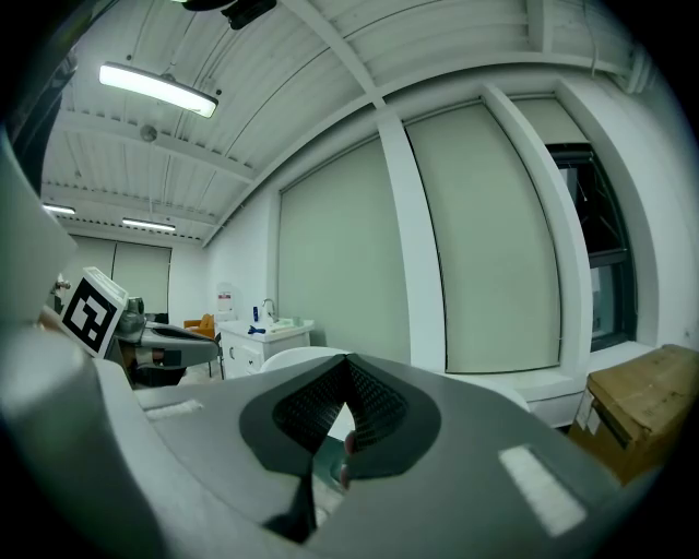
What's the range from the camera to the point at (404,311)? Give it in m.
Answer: Approximately 1.072 m
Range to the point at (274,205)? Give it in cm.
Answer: Approximately 191.3 cm
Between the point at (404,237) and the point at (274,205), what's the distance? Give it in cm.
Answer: Approximately 172.0 cm
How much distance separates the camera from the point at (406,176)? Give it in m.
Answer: Approximately 0.993 m
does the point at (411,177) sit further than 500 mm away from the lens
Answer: Yes
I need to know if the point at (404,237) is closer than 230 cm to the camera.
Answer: Yes
